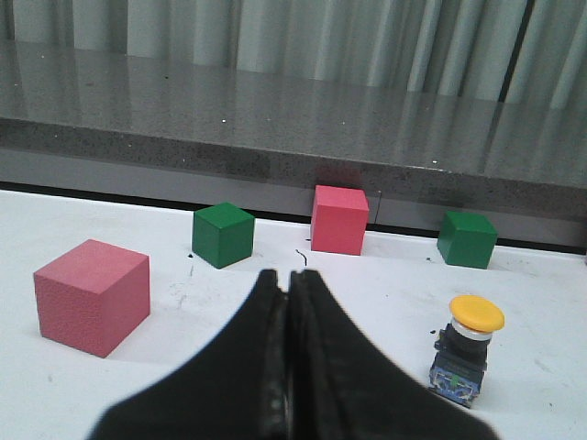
> Find the distance between the surface at column 377, row 235 and the camera. Give it in centimetres. A rough figure will do.
58 centimetres
> What depth would a depth sensor at the camera report for the surface at column 311, row 158? Give it in centimetres. A rough figure will do.
55 centimetres
> From where the camera sits, does the surface at column 334, row 332 lie nearer than the surface at column 516, row 377?
yep
> Please estimate how far the surface at column 377, row 235 lies from the surface at column 334, row 332. Give it in centimetres. A rough figure will do.
51 centimetres
> The surface at column 572, row 50 is how far from the camera? Give it in centimetres. A rough figure will do.
109 centimetres
> Is the surface at column 105, row 370 or is the surface at column 165, row 155 the farther one from the camera?
the surface at column 165, row 155
